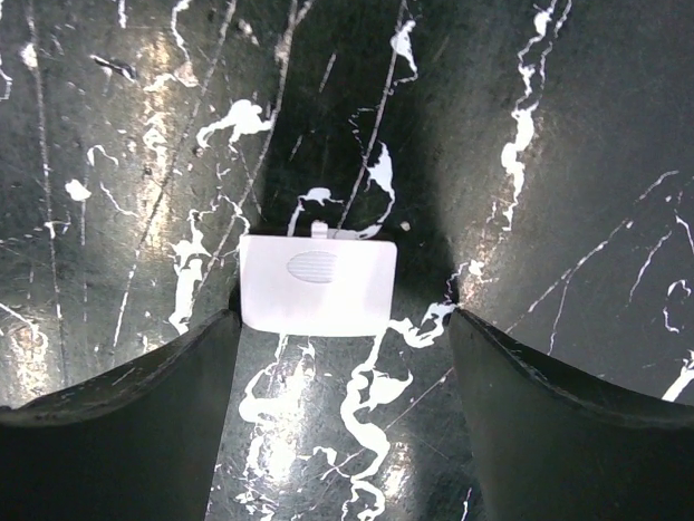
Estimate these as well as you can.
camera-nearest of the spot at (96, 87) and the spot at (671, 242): The spot at (96, 87).
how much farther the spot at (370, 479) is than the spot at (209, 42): 8.2 cm.
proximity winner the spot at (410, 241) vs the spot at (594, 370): The spot at (410, 241).
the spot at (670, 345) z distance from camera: 16.0 cm.
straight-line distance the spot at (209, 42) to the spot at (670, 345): 18.5 cm.
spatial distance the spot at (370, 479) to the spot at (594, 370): 10.5 cm.
